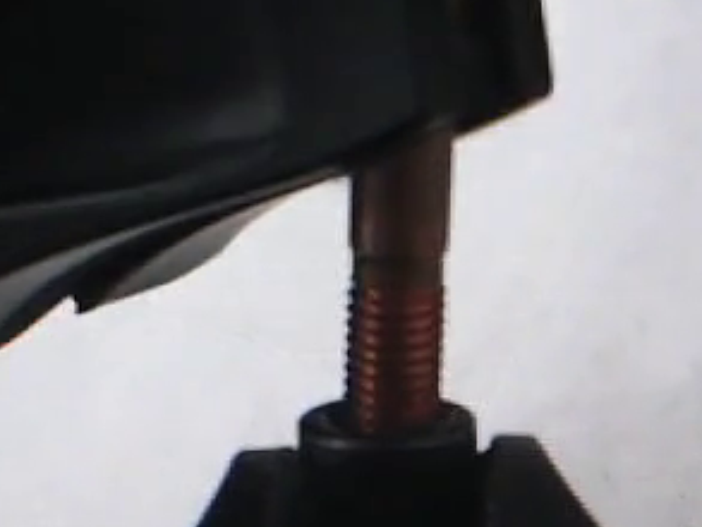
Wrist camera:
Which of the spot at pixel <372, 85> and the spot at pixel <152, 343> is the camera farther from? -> the spot at pixel <152, 343>
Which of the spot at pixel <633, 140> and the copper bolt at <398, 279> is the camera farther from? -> the spot at pixel <633, 140>
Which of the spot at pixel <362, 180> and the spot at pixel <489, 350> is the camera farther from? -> the spot at pixel <489, 350>
